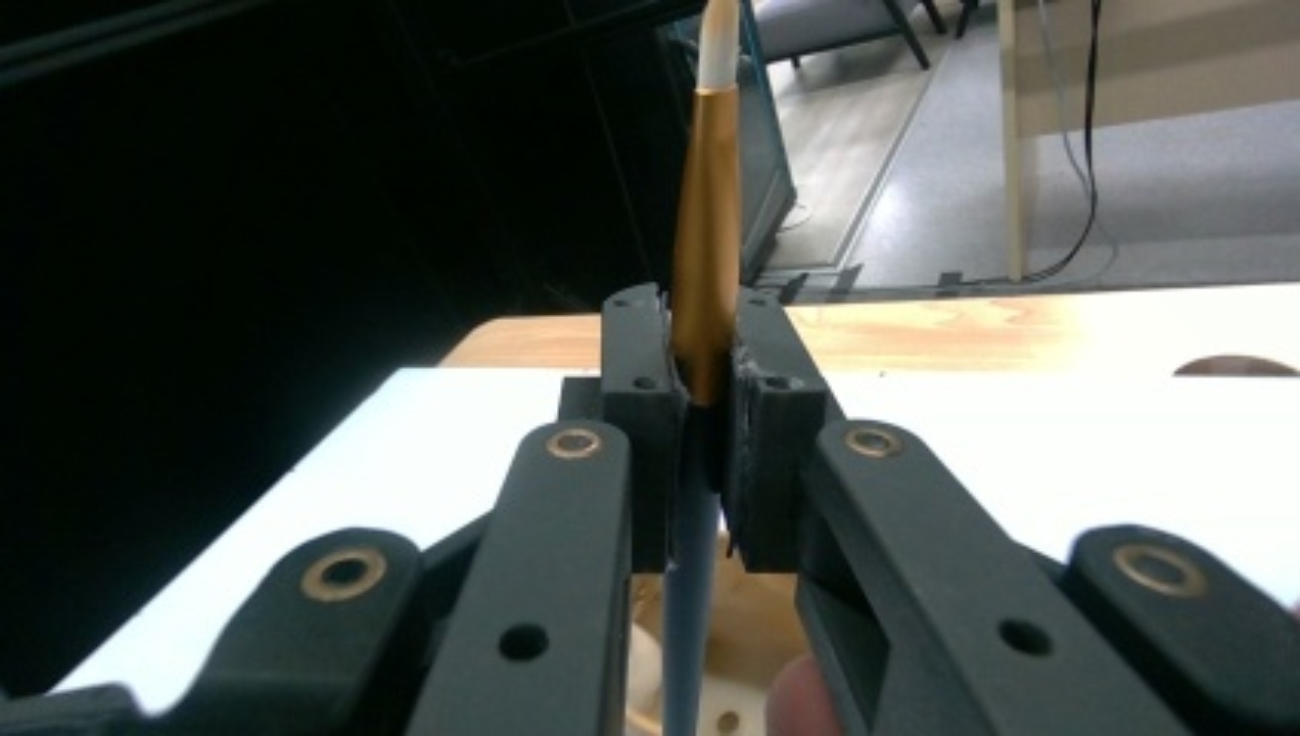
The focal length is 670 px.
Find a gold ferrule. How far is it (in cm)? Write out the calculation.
Position in the image: (706, 253)
Endpoints: (698, 403), (716, 94)
Span in pixels = √((716 - 698)² + (403 - 94)²) = 310 px
True span ≈ 4.2 cm
Distance = focal length · true span / span in pixels = 670 · 4.2 / 310 = 9.1 cm
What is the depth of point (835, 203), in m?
2.202
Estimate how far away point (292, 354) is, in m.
1.175
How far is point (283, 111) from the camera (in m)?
1.139
